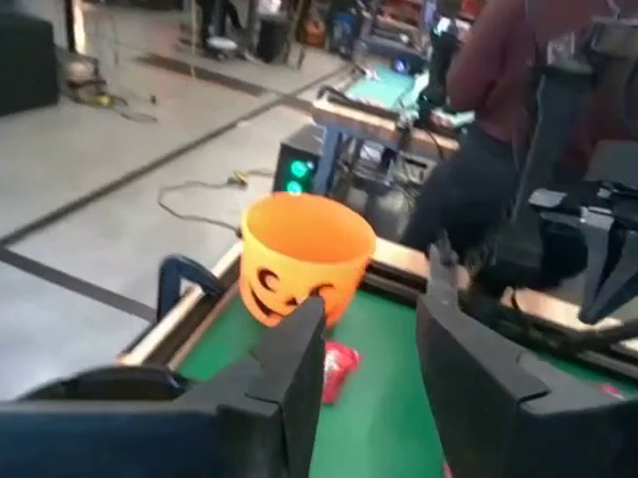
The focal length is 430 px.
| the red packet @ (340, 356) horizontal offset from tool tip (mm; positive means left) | 6 |
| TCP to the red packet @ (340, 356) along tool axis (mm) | 339 |
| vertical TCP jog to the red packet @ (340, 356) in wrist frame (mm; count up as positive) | -247 |
